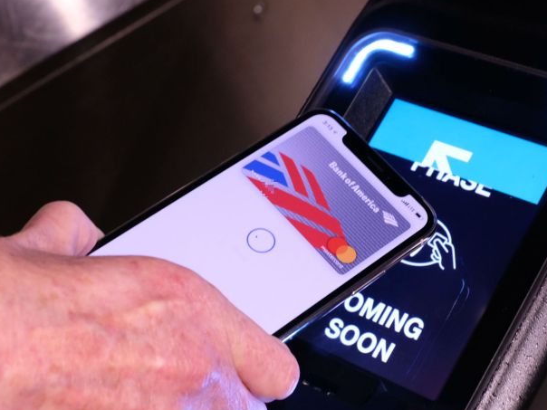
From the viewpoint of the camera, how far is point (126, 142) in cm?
112

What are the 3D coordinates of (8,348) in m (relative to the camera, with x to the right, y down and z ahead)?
(-0.11, 0.06, 0.45)

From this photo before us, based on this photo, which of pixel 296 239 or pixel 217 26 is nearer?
pixel 296 239

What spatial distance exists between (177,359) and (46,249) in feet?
0.31

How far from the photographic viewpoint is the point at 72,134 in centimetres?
105

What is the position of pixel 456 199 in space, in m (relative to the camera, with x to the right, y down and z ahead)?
(0.10, 0.00, 0.58)

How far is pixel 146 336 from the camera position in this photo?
0.47 metres

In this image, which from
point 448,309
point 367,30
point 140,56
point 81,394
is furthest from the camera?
point 140,56

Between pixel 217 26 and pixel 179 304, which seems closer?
pixel 179 304

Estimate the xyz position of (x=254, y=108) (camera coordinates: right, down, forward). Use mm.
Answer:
(-23, -115, 1298)

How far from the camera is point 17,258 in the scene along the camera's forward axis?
47 cm

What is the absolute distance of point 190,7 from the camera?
1127mm

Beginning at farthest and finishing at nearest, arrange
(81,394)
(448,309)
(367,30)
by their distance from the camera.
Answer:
(367,30)
(448,309)
(81,394)

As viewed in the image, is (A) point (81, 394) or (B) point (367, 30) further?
(B) point (367, 30)

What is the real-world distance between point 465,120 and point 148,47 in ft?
1.84

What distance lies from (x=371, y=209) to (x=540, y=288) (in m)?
0.09

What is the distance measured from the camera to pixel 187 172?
4.03 ft

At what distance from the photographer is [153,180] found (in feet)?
3.87

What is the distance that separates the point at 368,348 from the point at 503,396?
0.07m

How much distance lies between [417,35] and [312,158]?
0.11 meters

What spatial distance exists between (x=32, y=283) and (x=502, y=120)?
0.88ft

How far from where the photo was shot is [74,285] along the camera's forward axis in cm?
47

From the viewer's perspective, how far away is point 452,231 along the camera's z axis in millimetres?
571
